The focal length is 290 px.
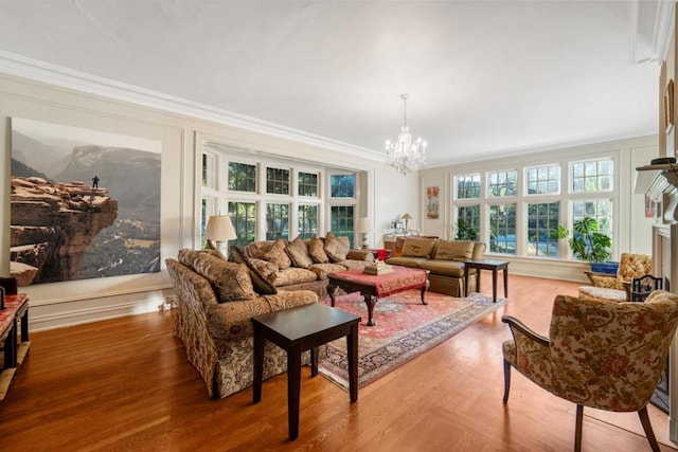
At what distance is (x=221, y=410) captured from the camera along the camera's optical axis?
77.9 inches

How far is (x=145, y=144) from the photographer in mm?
3949

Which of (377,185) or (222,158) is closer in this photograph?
(222,158)

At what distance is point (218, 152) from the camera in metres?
5.68

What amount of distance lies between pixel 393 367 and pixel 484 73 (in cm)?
335

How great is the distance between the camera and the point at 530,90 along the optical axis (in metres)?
3.83

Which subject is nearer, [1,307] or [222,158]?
[1,307]

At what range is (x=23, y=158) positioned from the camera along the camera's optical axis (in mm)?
3197

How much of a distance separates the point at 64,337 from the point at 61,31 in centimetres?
310

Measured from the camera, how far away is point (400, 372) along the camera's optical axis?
2490 millimetres

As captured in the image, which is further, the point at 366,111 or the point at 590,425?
the point at 366,111

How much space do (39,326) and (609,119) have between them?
340 inches

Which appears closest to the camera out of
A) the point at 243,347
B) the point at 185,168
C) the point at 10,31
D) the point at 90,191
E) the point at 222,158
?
the point at 243,347

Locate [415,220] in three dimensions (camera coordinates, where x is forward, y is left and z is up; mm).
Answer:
(8641, -2285, 158)

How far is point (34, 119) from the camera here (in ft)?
10.7

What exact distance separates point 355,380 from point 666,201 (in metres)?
2.60

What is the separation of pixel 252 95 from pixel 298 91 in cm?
67

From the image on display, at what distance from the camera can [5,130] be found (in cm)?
315

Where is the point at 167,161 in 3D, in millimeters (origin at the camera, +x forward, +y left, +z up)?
(4180, 2462, 930)

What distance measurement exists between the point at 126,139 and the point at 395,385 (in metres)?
4.29

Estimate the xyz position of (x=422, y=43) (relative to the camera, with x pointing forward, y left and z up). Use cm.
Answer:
(281, -81, 176)

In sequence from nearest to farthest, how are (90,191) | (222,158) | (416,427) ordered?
(416,427)
(90,191)
(222,158)

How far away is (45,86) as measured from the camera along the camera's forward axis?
333 centimetres
